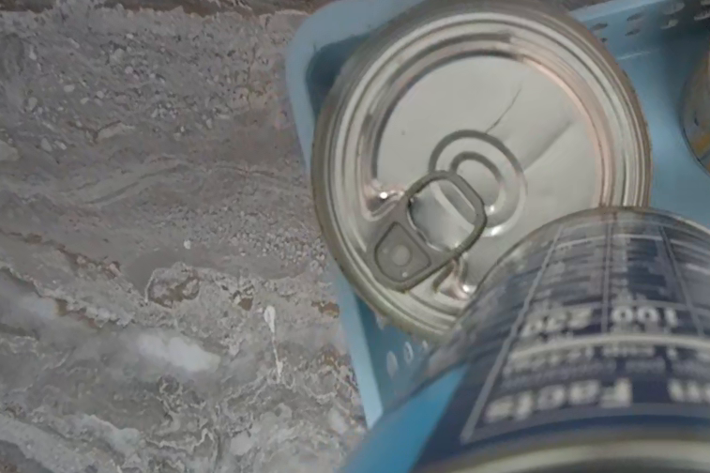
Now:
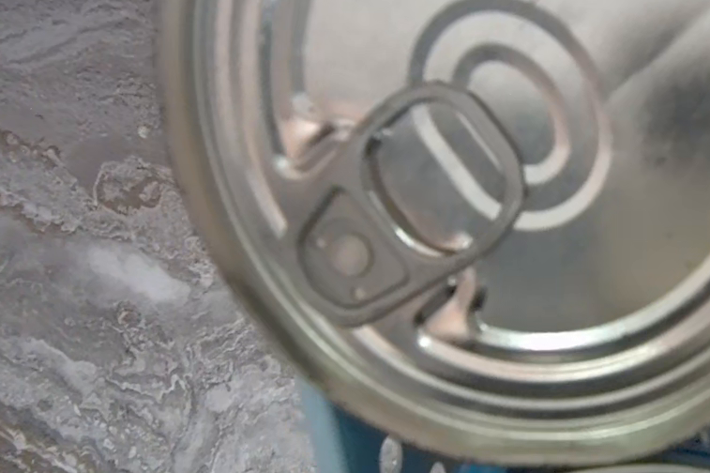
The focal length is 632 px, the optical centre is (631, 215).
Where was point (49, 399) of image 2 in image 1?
[95, 464]
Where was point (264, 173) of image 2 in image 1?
[356, 219]
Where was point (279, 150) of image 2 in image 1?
[364, 207]
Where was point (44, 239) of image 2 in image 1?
[102, 333]
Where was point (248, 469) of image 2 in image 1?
out of view
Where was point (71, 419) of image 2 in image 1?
out of view
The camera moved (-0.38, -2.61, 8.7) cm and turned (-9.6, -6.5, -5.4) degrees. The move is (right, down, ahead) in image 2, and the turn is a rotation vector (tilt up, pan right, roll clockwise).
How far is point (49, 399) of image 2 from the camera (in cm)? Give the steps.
Same point in image 1: (95, 464)
Lens distortion: small, but non-square pixels can throw off triangulation
Depth by eye ≈ 20.6 cm
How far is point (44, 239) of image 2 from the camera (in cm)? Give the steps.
Same point in image 1: (102, 333)
Lens distortion: small, but non-square pixels can throw off triangulation
Depth by eye ≈ 19.7 cm
